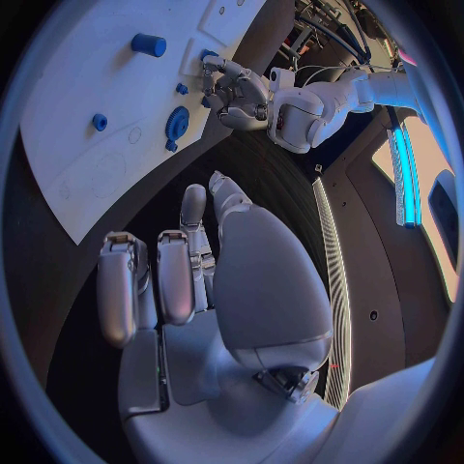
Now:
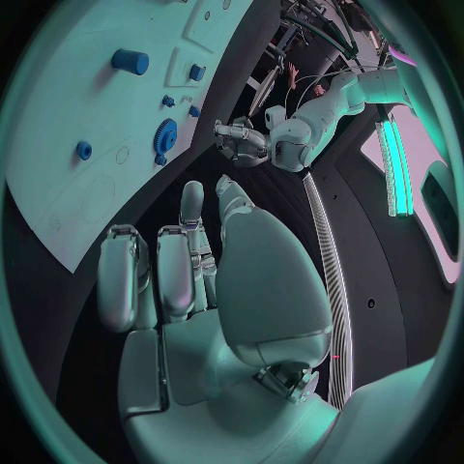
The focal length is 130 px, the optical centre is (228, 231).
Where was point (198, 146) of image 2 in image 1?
[209, 139]
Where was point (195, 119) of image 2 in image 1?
[207, 110]
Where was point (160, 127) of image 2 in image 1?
[173, 113]
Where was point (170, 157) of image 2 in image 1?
[181, 144]
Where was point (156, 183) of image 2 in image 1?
[165, 169]
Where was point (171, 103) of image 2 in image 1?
[185, 91]
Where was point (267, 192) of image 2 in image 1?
[275, 193]
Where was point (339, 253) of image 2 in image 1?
[345, 261]
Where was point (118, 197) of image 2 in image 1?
[128, 176]
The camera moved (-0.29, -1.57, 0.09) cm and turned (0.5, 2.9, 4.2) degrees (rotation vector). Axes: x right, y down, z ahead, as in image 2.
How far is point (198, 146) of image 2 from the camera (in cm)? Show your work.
Match in image 1: (209, 139)
Lens distortion: too large to triangulate
Depth ≈ 44.5 cm
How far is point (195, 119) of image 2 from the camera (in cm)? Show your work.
Match in image 1: (207, 110)
Lens distortion: too large to triangulate
Depth ≈ 29.0 cm
